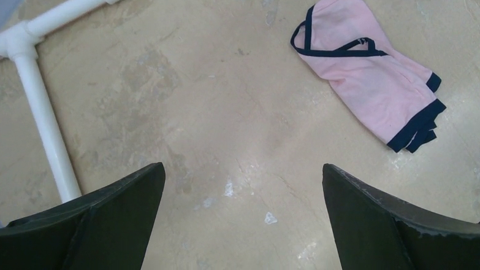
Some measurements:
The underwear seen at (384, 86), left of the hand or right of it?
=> Right
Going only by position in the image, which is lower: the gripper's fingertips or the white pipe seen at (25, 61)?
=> The gripper's fingertips
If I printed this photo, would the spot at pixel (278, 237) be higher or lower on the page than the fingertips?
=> Lower
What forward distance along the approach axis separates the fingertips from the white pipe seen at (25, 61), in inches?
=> Approximately 10.0 inches
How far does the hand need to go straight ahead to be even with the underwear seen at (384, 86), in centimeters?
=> Approximately 16.9 centimeters
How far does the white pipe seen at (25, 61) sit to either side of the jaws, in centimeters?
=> 34.3 centimeters left
